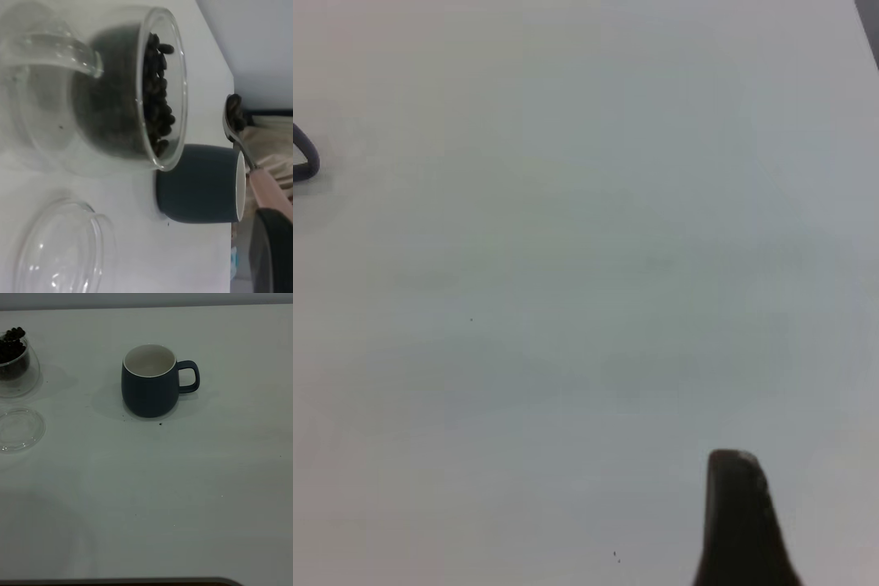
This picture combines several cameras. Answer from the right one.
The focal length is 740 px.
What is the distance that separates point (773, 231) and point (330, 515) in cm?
36.3

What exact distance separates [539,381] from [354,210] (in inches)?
8.12

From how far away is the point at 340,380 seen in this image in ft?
1.67

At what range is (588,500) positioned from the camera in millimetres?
463

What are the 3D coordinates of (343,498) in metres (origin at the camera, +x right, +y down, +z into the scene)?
(-0.151, 0.129, 0.469)

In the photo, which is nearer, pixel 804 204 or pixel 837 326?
pixel 837 326

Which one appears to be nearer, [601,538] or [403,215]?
[601,538]

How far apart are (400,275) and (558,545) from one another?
0.23 metres

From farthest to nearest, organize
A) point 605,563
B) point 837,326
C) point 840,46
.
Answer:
point 840,46 → point 837,326 → point 605,563

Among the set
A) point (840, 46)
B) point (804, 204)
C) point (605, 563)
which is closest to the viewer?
point (605, 563)

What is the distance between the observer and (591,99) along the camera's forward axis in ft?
2.06

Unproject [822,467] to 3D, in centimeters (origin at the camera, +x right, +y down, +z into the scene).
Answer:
(14.9, 11.1, 46.8)

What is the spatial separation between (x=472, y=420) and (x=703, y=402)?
154 mm

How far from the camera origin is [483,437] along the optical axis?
1.593 ft

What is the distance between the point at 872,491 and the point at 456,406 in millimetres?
269

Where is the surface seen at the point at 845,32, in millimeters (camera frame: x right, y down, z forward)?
(227, -229, 656)

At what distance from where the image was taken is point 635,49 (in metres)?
0.66

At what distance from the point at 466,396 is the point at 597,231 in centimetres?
15.9

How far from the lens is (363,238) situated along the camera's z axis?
0.57 meters

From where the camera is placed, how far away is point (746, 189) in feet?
1.89

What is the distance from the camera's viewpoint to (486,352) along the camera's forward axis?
51.6cm

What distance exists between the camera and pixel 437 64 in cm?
65.3

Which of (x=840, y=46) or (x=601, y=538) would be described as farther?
(x=840, y=46)
